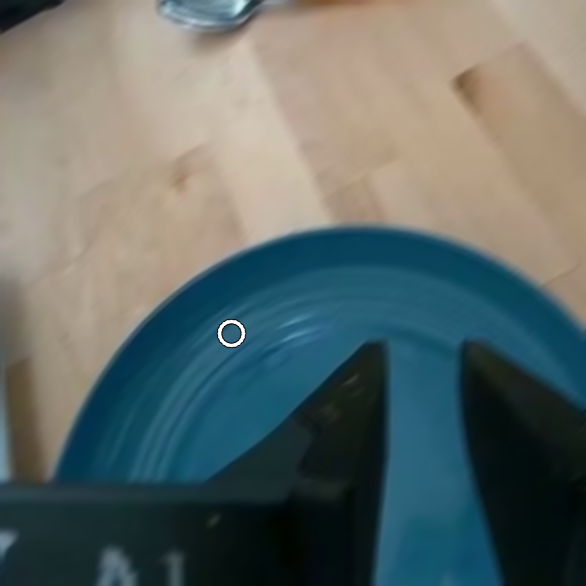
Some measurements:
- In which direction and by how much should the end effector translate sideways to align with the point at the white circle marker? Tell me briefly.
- Best guess: 8 centimetres to the left.
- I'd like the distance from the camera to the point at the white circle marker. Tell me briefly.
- I'd estimate 28 centimetres.
